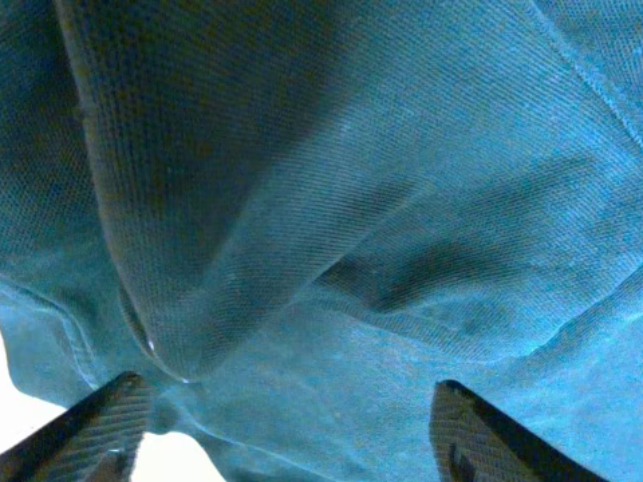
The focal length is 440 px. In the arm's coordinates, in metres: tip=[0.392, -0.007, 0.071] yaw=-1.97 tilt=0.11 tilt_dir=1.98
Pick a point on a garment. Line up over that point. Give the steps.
Garment: at (315, 206)
Going straight down, the gripper lands at: (306, 231)
Error right in the picture ≈ 0.004 m
Error up in the picture ≈ 0.022 m
Picture right, in the arm's axes = (cos(yaw), sin(yaw)) = (cos(-1.97), sin(-1.97)) = (-0.389, -0.921)
Picture up, in the arm's axes = (-sin(yaw), cos(yaw)) = (0.921, -0.389)
Move = error right × picture right + error up × picture up = 0.004 × (-0.389, -0.921) + 0.022 × (0.921, -0.389) = (0.019, -0.012) m
New position = tip + move = (0.392, -0.007) + (0.019, -0.012) = (0.411, -0.019) m
Distance to move = √(0.019² + (-0.012)²) = 0.022 m
Lined up already (within 0.02 m)? 0.022 ≥ 0.02, so no
